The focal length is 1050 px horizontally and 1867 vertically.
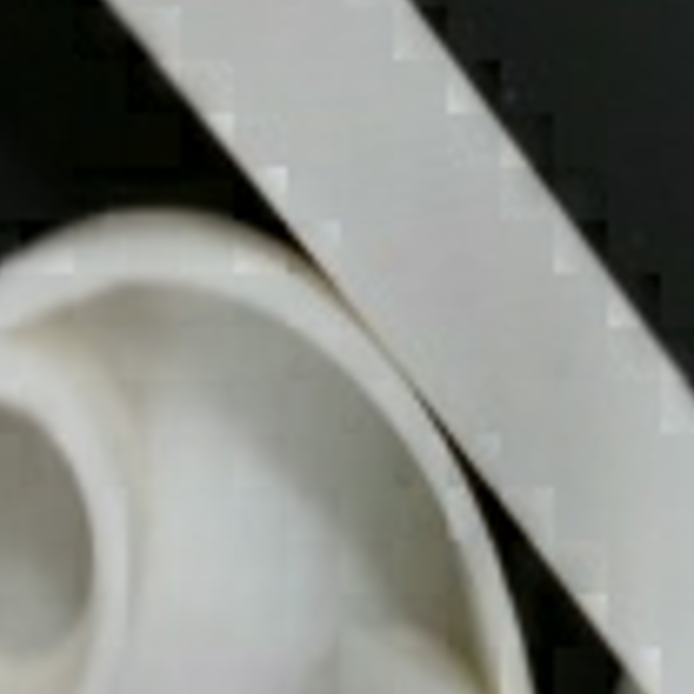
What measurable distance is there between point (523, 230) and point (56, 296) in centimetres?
5.5

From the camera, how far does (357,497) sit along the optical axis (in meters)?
0.147

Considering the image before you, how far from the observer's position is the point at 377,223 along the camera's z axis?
0.127m

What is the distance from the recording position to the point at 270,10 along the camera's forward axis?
0.124 metres

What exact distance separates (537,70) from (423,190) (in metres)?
0.036

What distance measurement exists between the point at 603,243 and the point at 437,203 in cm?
4.2

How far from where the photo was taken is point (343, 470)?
14.7 centimetres

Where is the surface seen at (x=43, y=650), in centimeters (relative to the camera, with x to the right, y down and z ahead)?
(-4.2, 2.4, 14.8)

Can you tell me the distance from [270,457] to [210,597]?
0.047 ft

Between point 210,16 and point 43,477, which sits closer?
point 210,16

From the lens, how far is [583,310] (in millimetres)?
129

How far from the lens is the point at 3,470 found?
14.5 cm

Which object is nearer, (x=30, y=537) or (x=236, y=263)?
(x=236, y=263)

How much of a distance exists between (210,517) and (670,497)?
0.205 feet

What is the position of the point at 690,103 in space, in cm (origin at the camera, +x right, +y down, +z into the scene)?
(5.2, -2.1, 15.7)

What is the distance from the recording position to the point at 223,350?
144 mm

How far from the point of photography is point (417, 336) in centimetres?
12.8

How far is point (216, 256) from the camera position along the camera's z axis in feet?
0.407

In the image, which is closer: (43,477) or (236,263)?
(236,263)

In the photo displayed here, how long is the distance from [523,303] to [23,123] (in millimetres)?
71

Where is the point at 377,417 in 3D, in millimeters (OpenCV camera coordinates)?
(4, 5, 143)
